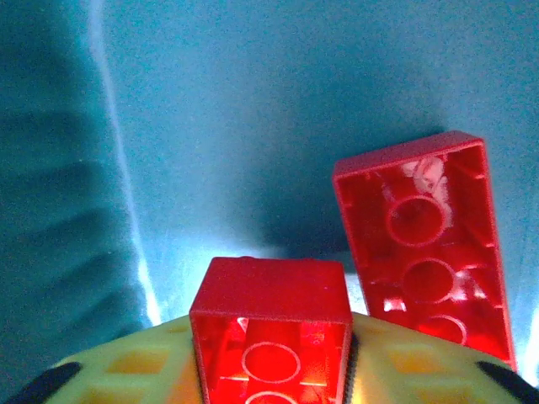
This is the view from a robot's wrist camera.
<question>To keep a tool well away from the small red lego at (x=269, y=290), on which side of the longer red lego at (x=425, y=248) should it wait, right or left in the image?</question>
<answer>right</answer>
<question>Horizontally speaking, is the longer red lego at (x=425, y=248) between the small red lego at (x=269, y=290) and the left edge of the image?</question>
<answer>no</answer>
